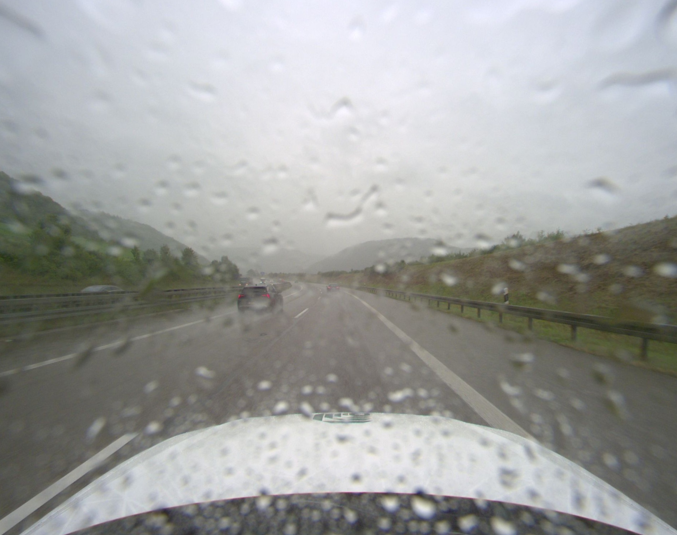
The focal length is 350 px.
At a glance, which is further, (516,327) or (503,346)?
(516,327)

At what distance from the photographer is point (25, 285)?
3654cm

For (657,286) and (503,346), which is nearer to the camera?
(503,346)

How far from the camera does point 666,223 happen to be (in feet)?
56.7

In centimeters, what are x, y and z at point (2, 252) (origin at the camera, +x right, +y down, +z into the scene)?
(-3770, -164, 3884)

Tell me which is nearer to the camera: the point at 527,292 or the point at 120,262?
the point at 527,292

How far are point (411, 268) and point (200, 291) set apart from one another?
157 ft

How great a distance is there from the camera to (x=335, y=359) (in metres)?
6.89

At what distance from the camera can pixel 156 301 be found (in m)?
19.0

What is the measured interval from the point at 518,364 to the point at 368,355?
2.81 meters

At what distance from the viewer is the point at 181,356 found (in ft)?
24.1

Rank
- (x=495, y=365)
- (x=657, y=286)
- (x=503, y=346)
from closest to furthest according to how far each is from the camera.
(x=495, y=365), (x=503, y=346), (x=657, y=286)

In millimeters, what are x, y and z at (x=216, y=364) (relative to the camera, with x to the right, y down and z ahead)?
(-2339, 1832, 6557)

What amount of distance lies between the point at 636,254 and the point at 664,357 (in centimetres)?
1145

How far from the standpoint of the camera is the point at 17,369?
6.60 m

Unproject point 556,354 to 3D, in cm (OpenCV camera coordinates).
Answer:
(439, 174, 699)

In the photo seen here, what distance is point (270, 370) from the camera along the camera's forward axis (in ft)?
20.2

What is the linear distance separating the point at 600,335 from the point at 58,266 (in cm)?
5489

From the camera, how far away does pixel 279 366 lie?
21.2 ft

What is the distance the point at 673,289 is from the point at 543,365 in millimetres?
9189

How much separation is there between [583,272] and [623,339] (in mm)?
9531

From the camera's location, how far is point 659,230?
16.9m

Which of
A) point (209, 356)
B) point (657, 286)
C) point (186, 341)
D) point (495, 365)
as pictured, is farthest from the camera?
point (657, 286)
